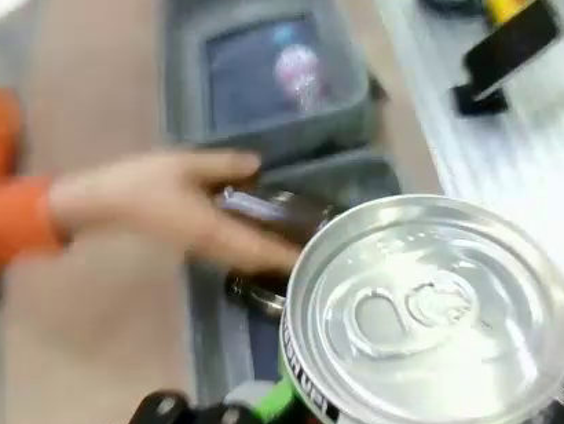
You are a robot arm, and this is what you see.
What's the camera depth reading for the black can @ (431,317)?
0.106 m
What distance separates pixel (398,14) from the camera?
0.805 m
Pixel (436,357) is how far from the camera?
0.099 m
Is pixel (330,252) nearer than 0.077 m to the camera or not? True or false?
False
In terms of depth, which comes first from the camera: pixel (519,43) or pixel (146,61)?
Pixel (519,43)
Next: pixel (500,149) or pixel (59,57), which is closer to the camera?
Pixel (500,149)
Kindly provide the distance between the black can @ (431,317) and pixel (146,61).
0.710 m
